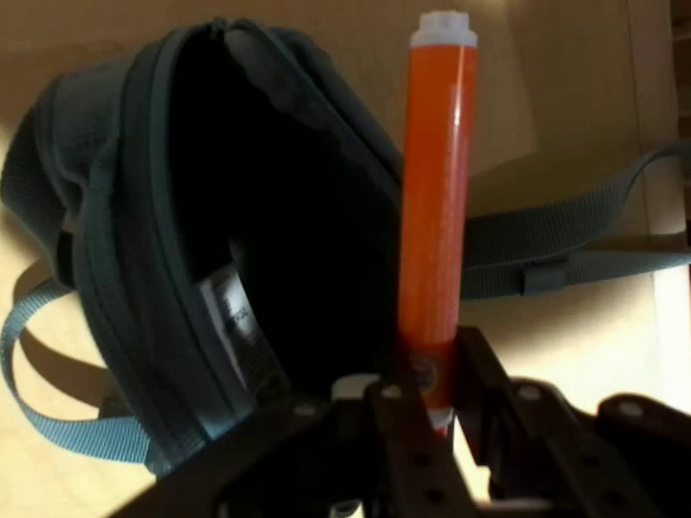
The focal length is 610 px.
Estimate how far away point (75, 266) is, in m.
0.176
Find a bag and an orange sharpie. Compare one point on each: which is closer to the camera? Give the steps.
Bag: pixel (127, 248), depth ≈ 17.5 cm
Orange sharpie: pixel (436, 197), depth ≈ 14.5 cm
Depths: 14.5 < 17.5
Closer to the camera: orange sharpie
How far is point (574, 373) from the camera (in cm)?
33.4
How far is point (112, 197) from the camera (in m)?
0.177
